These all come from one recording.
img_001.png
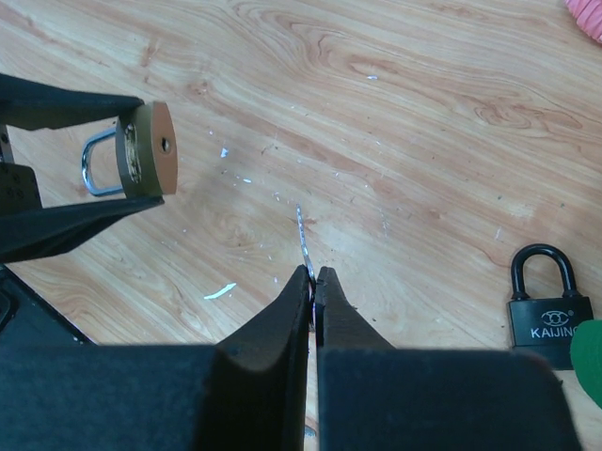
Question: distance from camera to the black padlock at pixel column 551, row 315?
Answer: 0.261 metres

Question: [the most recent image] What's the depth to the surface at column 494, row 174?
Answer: 0.317 metres

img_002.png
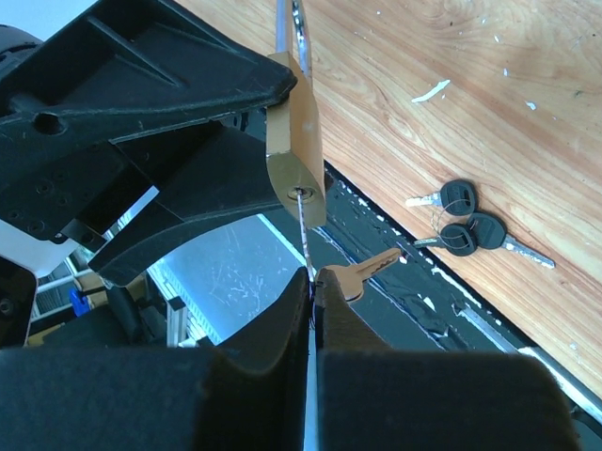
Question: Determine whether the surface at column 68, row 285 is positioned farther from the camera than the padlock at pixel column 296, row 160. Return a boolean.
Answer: true

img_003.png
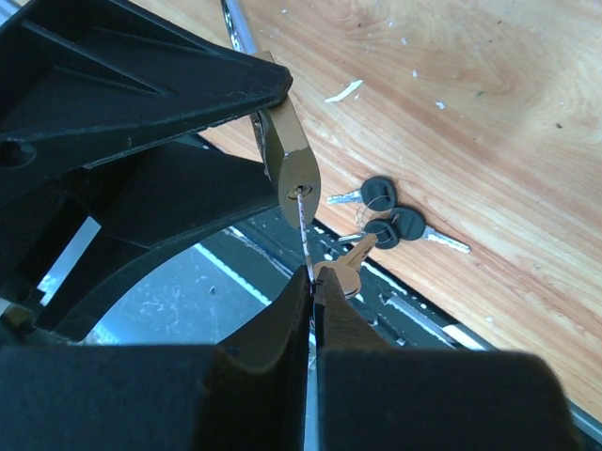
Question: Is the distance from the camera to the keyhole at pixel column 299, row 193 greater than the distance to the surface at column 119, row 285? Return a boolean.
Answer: false

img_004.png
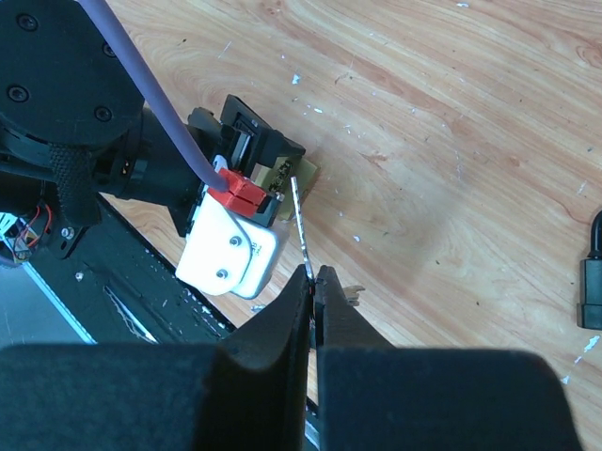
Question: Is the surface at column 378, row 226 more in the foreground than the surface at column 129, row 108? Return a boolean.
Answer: false

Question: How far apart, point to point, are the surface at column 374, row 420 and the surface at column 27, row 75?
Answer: 0.175 metres

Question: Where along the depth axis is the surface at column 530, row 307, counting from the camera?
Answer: 0.290 metres

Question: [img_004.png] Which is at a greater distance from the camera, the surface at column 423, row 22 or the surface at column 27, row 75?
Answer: the surface at column 423, row 22

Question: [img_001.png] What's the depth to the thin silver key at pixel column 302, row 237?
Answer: 0.360 metres

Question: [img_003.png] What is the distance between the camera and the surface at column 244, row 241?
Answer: 0.415 metres

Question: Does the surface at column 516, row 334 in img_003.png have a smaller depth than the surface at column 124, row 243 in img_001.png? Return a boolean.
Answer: true

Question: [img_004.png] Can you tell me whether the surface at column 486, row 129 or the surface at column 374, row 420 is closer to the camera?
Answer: the surface at column 374, row 420

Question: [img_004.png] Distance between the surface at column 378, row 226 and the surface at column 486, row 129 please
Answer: 0.118 metres

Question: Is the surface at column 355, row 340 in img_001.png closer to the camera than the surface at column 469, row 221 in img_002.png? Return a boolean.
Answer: true

